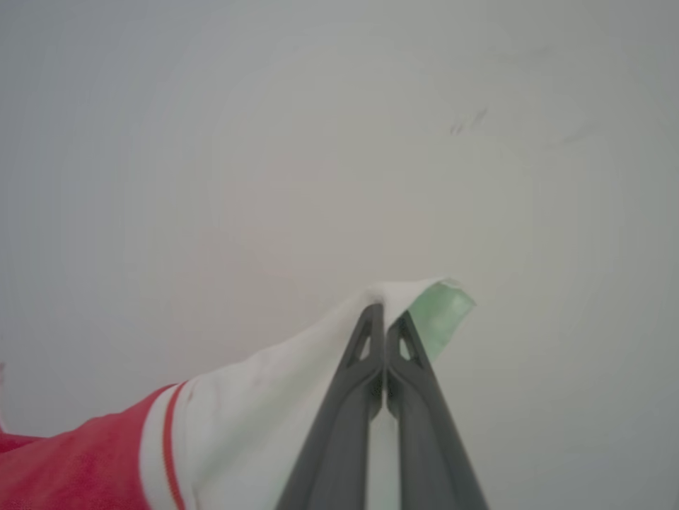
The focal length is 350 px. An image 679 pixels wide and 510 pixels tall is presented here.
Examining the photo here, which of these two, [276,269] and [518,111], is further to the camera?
[276,269]

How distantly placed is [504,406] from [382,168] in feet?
0.871

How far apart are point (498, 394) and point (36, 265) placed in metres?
0.587

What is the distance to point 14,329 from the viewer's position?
1.717ft

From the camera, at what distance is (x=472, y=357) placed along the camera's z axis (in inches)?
13.49

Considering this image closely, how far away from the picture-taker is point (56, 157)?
46.0 cm

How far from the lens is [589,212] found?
0.296m

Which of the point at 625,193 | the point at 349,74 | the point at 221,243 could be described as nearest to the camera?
the point at 625,193

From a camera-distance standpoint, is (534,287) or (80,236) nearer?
(534,287)

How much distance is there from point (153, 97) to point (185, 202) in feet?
0.395

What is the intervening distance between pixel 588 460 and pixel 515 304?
0.574 feet

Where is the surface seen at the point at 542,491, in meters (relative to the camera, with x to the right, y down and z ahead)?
(0.206, 0.243, 0.333)

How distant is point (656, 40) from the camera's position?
26.1 centimetres

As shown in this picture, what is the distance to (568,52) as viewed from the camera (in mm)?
270

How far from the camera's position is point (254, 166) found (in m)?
0.394

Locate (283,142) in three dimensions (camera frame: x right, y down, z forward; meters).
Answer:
(-0.057, -0.118, 0.380)

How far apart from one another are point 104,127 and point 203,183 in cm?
13.6

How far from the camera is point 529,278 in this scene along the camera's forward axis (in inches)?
12.46

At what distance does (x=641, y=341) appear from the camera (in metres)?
0.296

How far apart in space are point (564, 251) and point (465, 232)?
3.66 inches

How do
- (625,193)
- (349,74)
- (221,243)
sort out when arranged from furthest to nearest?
(221,243) > (349,74) > (625,193)

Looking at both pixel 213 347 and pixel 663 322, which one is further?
pixel 213 347

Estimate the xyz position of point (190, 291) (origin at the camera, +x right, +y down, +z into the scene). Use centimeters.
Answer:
(-17.6, 4.4, 44.5)
